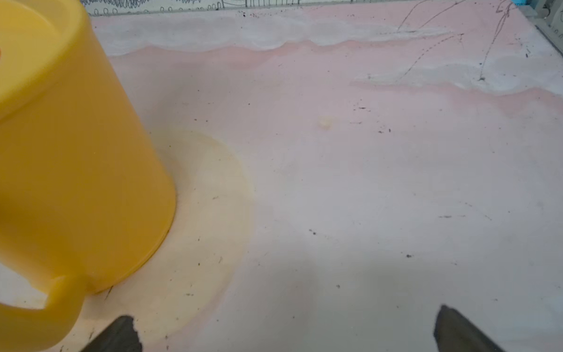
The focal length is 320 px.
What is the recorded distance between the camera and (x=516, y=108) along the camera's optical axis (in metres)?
0.245

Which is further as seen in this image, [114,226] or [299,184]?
[299,184]

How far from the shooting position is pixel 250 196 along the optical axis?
0.215 metres

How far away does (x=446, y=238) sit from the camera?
0.621 feet

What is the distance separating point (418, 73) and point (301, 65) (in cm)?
10.6

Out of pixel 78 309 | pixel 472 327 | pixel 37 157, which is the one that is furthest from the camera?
pixel 78 309

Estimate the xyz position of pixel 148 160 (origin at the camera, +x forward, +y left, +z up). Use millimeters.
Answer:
(175, 74, 8)

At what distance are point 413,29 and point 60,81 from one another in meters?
0.318

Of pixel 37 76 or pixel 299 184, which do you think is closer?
pixel 37 76

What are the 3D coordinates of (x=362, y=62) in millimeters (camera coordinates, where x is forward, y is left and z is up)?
(291, -76, 100)

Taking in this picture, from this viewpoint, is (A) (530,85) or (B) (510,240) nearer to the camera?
(B) (510,240)

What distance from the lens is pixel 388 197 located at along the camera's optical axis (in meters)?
0.208

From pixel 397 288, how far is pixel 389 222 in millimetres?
38

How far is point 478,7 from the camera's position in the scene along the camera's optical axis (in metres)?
0.334

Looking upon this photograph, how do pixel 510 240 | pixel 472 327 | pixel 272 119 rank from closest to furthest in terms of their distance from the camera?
pixel 472 327 → pixel 510 240 → pixel 272 119

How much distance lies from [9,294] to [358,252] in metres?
0.202

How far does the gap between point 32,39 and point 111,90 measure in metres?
0.033

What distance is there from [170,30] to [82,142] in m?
0.262

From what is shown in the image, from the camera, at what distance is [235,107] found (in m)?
0.265

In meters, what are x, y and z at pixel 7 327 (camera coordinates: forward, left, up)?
(0.117, 0.097, -0.050)

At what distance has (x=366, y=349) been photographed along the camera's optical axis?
0.527 ft

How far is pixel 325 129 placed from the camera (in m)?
0.245

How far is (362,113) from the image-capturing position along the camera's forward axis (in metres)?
0.253
